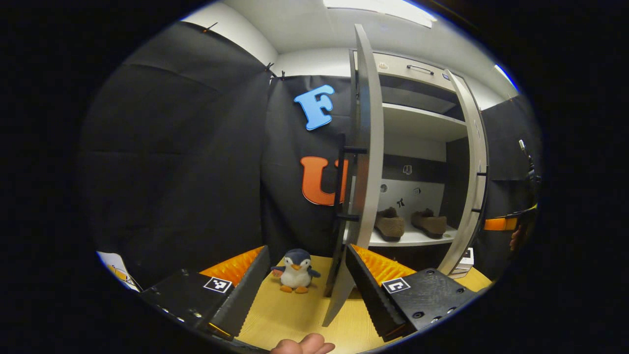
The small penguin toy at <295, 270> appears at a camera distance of 49 cm.
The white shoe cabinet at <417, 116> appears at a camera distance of 37 cm.
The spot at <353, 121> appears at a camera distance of 46 cm.
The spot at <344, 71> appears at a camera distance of 95 cm.
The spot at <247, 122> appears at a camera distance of 79 cm.
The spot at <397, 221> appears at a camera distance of 40 cm.
